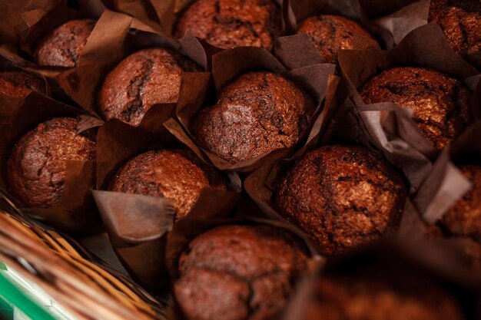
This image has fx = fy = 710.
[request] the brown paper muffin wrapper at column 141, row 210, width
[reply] about 8.0 centimeters
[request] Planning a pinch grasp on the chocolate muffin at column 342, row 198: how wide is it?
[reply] about 7.1 centimeters
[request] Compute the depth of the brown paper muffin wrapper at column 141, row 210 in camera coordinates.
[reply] about 38.7 centimeters
